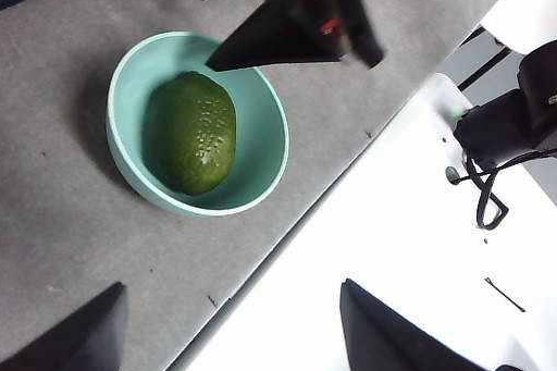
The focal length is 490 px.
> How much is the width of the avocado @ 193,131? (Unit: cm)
5.0 centimeters
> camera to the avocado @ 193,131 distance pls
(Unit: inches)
11.9 inches
